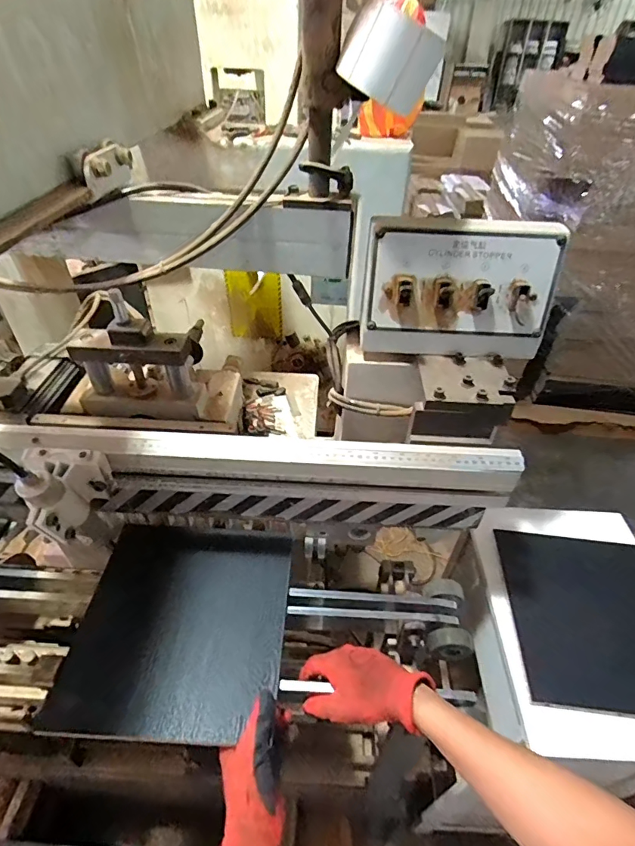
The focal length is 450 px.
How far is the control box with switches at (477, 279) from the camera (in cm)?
56.6
